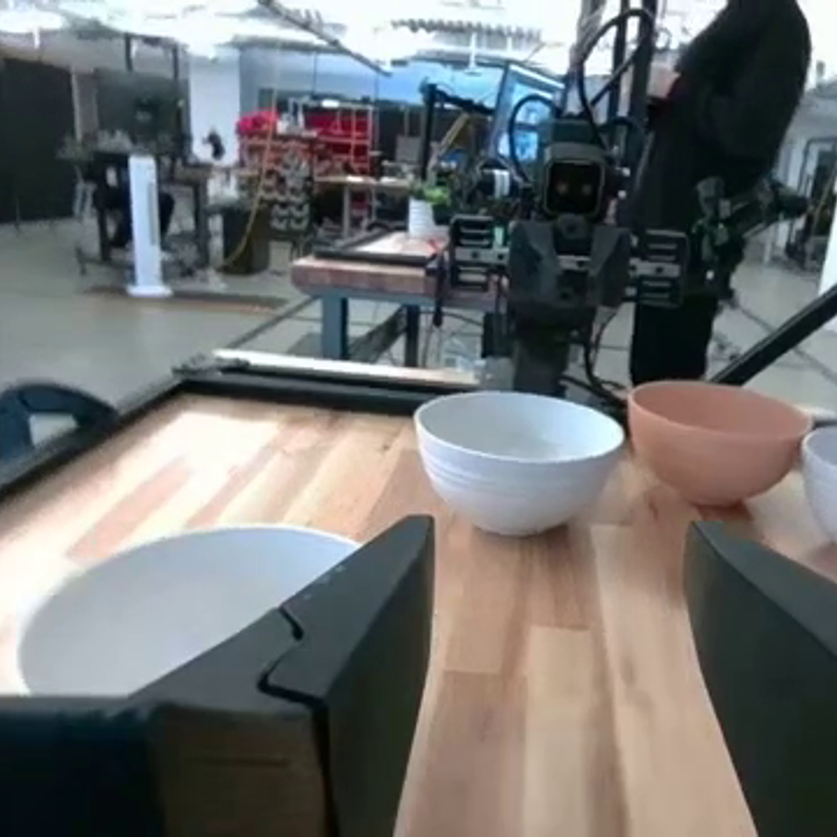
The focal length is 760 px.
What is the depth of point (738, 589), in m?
0.085
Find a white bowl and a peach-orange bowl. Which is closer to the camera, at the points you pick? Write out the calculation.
White bowl: at (166, 601), depth ~ 33.2 cm
Peach-orange bowl: at (703, 456), depth ~ 57.5 cm
Compare the depths: 33.2 < 57.5
Answer: white bowl
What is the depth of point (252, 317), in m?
4.629
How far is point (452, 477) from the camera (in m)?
0.495
